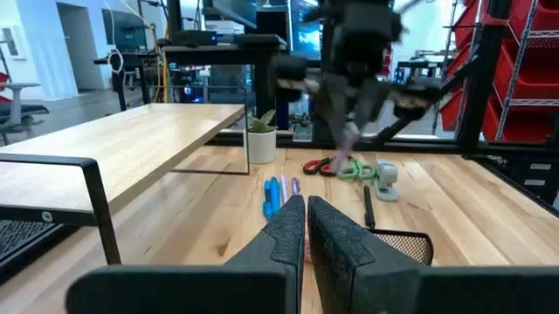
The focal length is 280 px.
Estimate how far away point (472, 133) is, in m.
0.701
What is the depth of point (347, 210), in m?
0.464
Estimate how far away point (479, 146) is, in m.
0.712
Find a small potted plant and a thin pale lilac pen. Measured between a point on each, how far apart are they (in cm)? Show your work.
Small potted plant: pixel (260, 132), depth ≈ 65.6 cm
Thin pale lilac pen: pixel (284, 179), depth ≈ 57.3 cm
Offset in the image plane ≈ 11.7 cm
Depth offset = 65.6 - 57.3 = 8.3 cm
Distance = √(offset in the image plane² + depth offset²) = √(11.7² + 8.3²) = 14.3 cm
